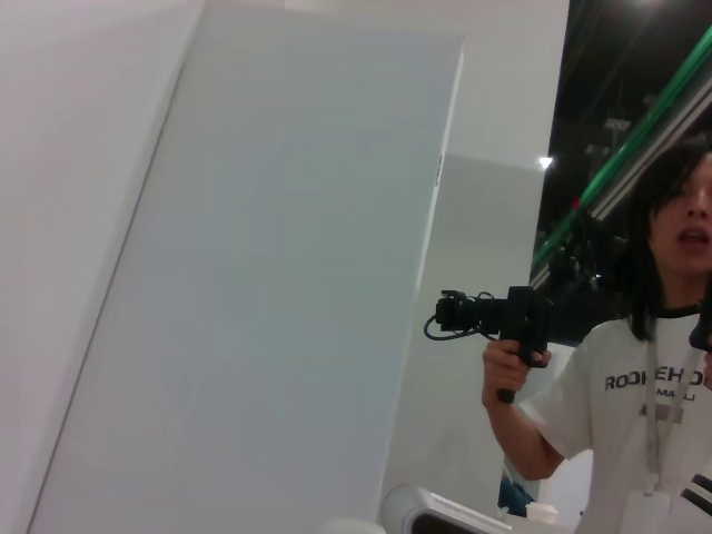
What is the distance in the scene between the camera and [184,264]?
83.2 centimetres

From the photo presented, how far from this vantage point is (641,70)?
10.789 ft

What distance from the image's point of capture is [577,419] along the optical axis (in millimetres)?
1099

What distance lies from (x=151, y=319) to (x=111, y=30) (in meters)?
0.33

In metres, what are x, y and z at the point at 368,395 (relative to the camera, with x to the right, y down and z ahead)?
(0.024, 0.152, 0.813)

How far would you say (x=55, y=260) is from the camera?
0.69 meters

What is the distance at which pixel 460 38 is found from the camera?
0.93 meters

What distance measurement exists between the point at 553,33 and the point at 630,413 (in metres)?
1.39

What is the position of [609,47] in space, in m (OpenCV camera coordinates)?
(1.235, -1.054, 3.246)

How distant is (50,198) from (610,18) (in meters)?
3.05

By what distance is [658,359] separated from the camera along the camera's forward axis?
3.332 ft

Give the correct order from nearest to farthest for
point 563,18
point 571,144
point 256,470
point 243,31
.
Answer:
point 256,470 → point 243,31 → point 563,18 → point 571,144

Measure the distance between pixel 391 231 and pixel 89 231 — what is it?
359mm

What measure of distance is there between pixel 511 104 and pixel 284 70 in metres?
1.23

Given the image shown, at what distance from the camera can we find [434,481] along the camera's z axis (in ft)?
5.89

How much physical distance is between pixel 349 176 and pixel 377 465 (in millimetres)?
363

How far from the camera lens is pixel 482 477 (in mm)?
1798

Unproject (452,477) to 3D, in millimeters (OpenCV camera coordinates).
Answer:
(273, 551, 1797)

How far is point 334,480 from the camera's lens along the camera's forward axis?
30.81 inches

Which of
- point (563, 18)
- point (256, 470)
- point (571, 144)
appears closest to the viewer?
point (256, 470)

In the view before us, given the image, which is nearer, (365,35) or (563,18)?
(365,35)

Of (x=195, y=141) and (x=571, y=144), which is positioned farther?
(x=571, y=144)

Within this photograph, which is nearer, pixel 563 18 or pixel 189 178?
pixel 189 178
